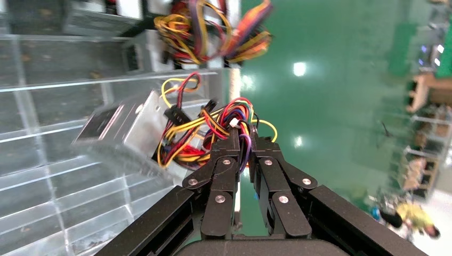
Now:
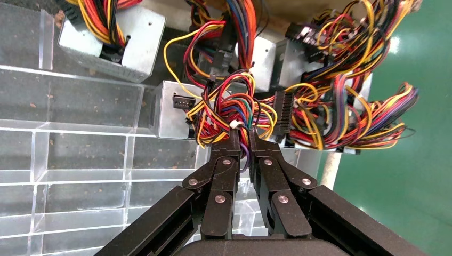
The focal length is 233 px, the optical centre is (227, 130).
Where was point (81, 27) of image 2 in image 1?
out of view
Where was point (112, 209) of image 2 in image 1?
[31, 170]
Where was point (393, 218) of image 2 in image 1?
[300, 127]
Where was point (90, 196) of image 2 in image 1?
[0, 161]
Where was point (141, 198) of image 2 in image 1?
[60, 153]
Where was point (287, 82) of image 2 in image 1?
[156, 12]
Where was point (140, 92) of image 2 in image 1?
[17, 47]
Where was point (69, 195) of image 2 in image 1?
out of view
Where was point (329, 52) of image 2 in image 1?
out of view
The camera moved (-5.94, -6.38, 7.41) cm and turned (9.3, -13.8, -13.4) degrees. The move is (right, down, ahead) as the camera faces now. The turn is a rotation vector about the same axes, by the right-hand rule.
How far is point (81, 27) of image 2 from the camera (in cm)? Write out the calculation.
Match in image 1: out of view, so can't triangulate
Estimated depth ≈ 20.4 cm
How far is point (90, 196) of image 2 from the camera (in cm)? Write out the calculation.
Match in image 1: (0, 161)
Lens distortion: small
With the camera's turn undone = (0, 161) rotated by (-9.3, 13.8, 13.4) degrees = (83, 152)
Parallax in y = 152 - 196 = -44 px
Pixels from centre = 152 - 130 = 22 px
Depth = (focal length × move down - pixels from centre × move ahead) / parallax = (233 × (-6.38) - 22 × 7.41) / (-44) = (-1486.54 - 163.02) / (-44) = -1649.56 / (-44) = 37.5 cm
